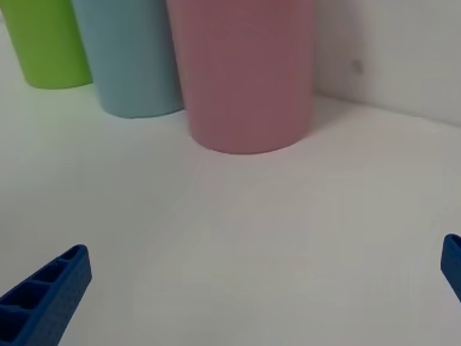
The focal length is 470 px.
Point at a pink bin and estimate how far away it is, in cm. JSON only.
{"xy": [241, 14], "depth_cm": 43.3}
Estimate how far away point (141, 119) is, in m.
0.591
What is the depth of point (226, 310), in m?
0.333
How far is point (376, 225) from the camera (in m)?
0.402
